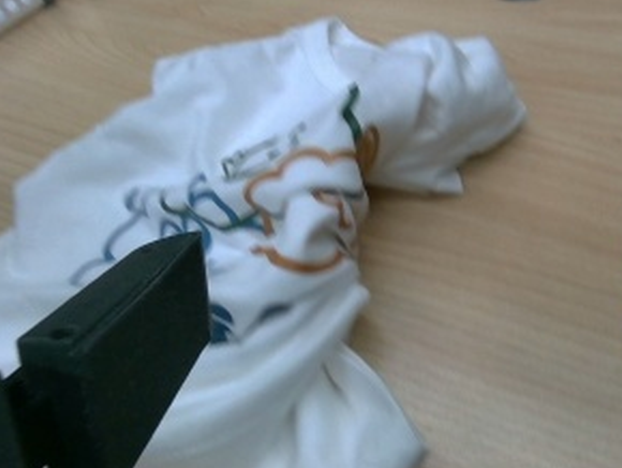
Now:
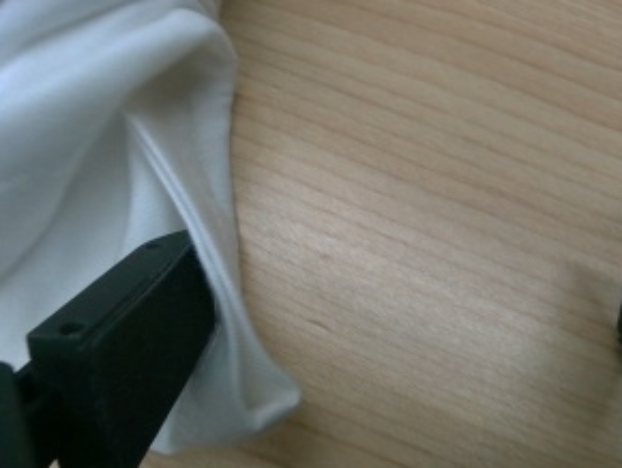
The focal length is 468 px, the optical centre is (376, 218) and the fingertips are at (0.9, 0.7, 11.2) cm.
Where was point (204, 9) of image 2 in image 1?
[358, 279]
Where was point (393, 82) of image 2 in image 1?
[459, 311]
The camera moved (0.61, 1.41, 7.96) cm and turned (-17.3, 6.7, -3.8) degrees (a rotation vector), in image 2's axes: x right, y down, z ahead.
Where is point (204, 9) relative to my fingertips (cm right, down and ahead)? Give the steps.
Same point in image 1: (358, 279)
Lens distortion: small
Corrected for the turn = (358, 279) rotated by (17.3, -6.7, 3.8) degrees = (303, 133)
Shift in y = 133 - 9 = 124 px
Pixels from centre = 133 - 218 = -85 px
Depth = (focal length * move down - pixels from centre * move ahead) / shift = (468 * 1.41 - (-85) * 7.96) / 124 = (659.88 - (-676.6)) / 124 = 1336.48 / 124 = 10.8 cm
Right of the camera = (x - centre x) * depth / focal length = (204 - 376) * 10.8 / 468 = -4.0 cm
Down from the camera = (y - centre y) * depth / focal length = (9 - 218) * 10.8 / 468 = -4.8 cm
Offset = (right, down, depth) - fingertips = (-4.0, -4.8, 10.8) - (0.9, 0.7, 11.2) = (-4.9, -5.5, -0.4) cm
Between the fingers? no
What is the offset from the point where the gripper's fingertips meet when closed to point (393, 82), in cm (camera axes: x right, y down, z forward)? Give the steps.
Same point in image 1: (459, 311)
Lens distortion: small
Corrected for the turn = (459, 311) rotated by (17.3, -6.7, 3.8) degrees = (401, 171)
Shift in y = 171 - 82 = 89 px
Pixels from centre = 171 - 218 = -47 px
Depth = (focal length * move down - pixels from centre * move ahead) / shift = (468 * 1.41 - (-47) * 7.96) / 89 = (659.88 - (-374.12)) / 89 = 1034 / 89 = 11.6 cm
Right of the camera = (x - centre x) * depth / focal length = (393 - 376) * 11.6 / 468 = 0.4 cm
Down from the camera = (y - centre y) * depth / focal length = (82 - 218) * 11.6 / 468 = -3.4 cm
Offset = (right, down, depth) - fingertips = (0.4, -3.4, 11.6) - (0.9, 0.7, 11.2) = (-0.5, -4.1, 0.4) cm
Between the fingers? no
